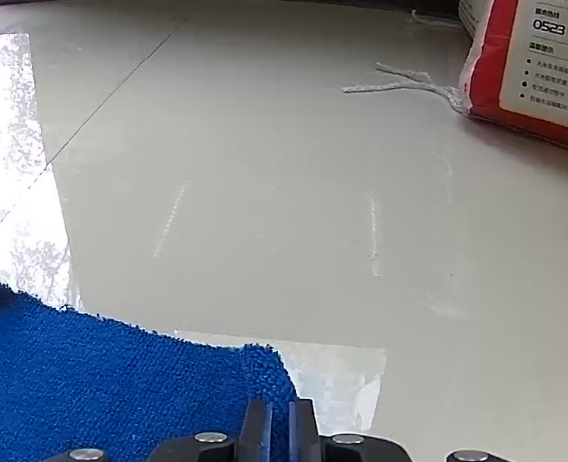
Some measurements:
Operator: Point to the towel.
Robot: x=17, y=393
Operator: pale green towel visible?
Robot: no
